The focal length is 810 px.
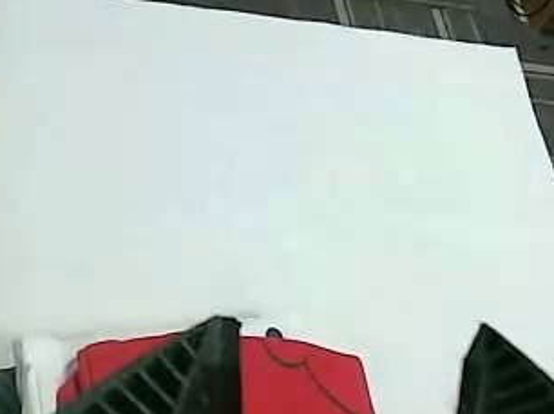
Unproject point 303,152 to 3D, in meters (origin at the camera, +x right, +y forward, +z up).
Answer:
(0.015, 0.473, 0.031)

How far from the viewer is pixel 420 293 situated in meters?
0.46

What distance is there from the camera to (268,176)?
0.46m

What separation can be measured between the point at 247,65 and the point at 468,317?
0.20 metres

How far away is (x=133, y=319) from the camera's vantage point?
1.283 ft

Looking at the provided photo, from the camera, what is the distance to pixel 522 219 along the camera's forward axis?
50.9cm

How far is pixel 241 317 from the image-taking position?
0.41 metres

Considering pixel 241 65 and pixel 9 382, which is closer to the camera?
pixel 9 382

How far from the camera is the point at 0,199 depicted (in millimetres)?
396

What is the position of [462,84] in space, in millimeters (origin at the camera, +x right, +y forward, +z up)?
(124, 545, 82)

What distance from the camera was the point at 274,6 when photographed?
5.020 feet

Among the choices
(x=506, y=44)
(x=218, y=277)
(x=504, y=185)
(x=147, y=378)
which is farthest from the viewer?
(x=506, y=44)

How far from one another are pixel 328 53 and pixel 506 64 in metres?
0.14

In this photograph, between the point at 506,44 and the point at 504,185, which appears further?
the point at 506,44

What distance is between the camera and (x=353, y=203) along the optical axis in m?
0.47

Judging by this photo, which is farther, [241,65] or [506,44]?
[506,44]

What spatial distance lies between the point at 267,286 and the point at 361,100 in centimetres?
14.8

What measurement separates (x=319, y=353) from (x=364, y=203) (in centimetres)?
12.1

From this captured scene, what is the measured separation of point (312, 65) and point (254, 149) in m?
0.08

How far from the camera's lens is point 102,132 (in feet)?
1.42

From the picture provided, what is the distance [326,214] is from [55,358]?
0.18 meters

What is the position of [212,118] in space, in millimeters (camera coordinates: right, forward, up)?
(-36, 462, 50)

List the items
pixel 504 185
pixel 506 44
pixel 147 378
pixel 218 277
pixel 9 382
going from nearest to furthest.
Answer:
pixel 147 378 → pixel 9 382 → pixel 218 277 → pixel 504 185 → pixel 506 44
